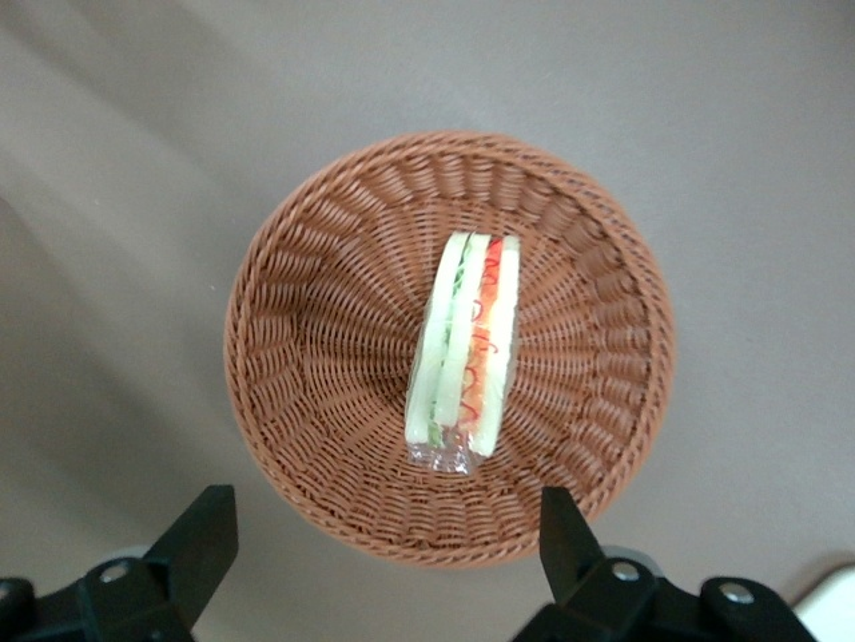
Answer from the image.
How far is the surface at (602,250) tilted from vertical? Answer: 26 degrees
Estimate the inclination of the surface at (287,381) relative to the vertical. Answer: 28 degrees
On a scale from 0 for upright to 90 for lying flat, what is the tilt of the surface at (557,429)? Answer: 87 degrees
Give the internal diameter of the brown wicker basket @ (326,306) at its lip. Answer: 27.4 cm
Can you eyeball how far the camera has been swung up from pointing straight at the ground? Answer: 10 degrees
